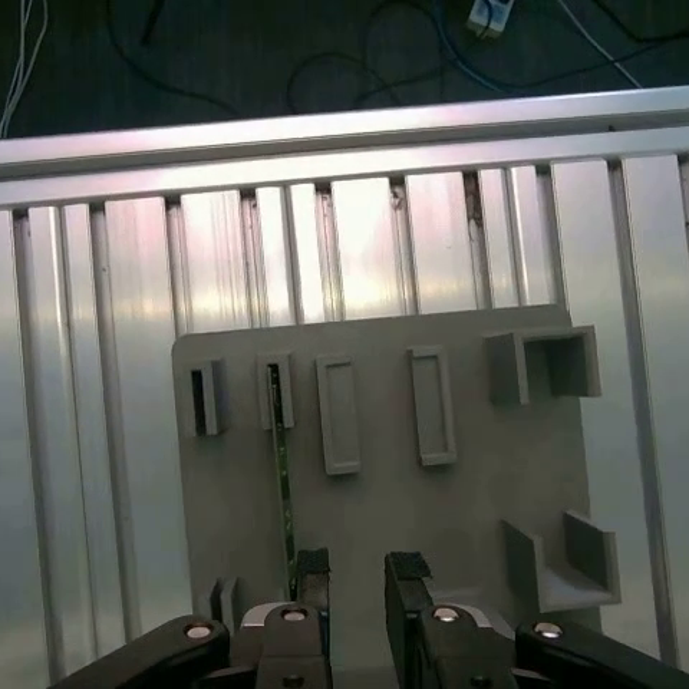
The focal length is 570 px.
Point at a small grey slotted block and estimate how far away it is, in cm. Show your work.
Pixel: (584, 582)
Endpoints: (507, 566), (616, 556)
Size in pixels = sqrt((616 - 507)^2 + (566 - 556)^2) = 109 px
True size ≈ 5.0 cm
Depth = focal length * true size / size in pixels = 570 * 5.0 / 109 = 26.1 cm
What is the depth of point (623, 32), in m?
1.173
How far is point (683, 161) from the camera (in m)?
0.311
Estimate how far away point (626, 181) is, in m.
0.306
